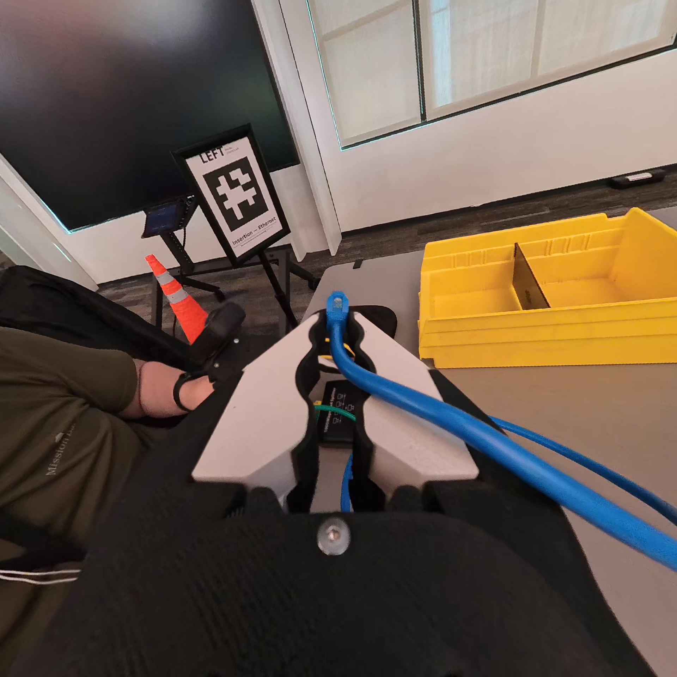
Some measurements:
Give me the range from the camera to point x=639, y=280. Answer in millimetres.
382
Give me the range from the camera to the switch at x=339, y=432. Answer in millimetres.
340
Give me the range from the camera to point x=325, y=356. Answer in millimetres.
377
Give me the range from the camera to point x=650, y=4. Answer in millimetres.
1740
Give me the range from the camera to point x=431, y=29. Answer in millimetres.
1980
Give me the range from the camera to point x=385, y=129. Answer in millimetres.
2379
